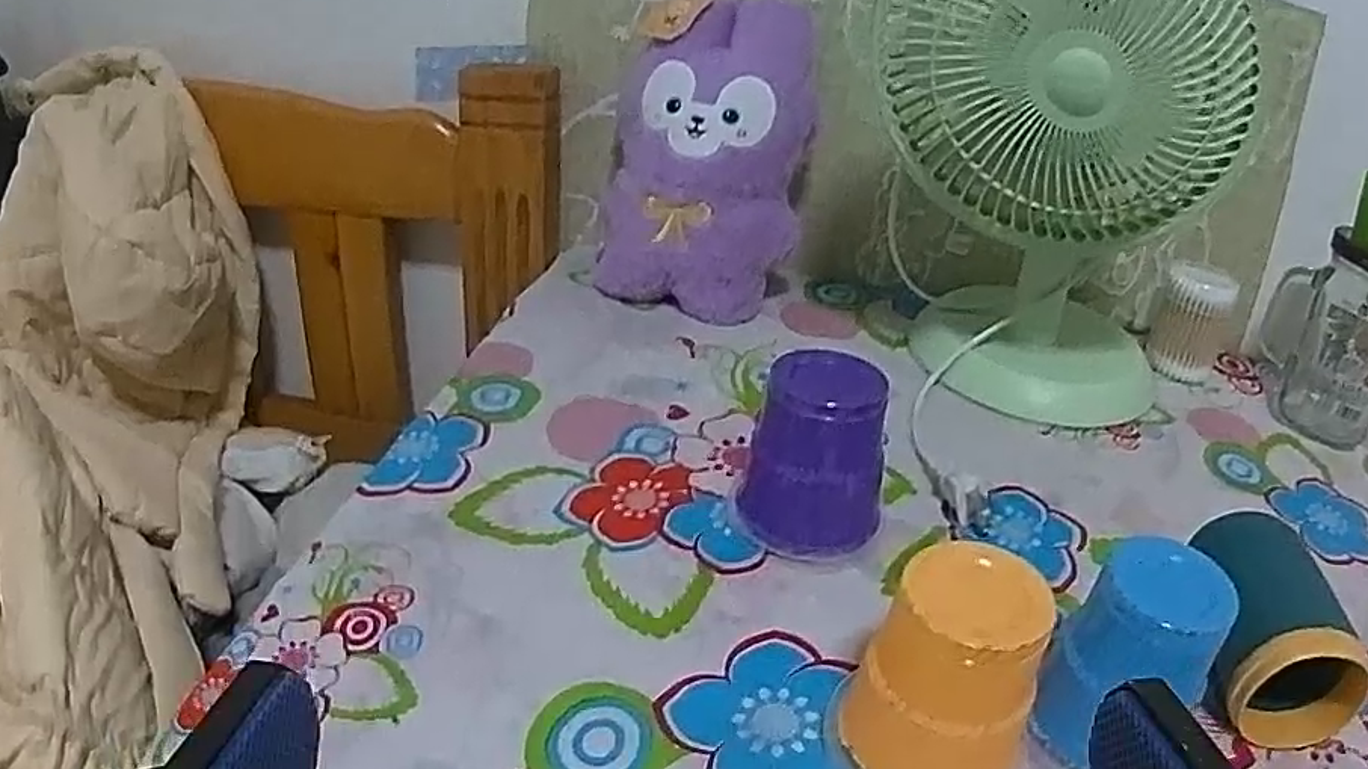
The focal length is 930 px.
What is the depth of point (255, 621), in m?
0.35
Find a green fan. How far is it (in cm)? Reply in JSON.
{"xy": [1062, 20], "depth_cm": 40.4}
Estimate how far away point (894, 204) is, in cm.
67.8
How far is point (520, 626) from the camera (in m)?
0.37
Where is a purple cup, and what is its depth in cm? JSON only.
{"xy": [810, 497], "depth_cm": 40.3}
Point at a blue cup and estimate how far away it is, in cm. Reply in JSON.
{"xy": [1161, 606], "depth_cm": 28.2}
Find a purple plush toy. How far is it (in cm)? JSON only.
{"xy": [717, 101], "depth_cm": 58.9}
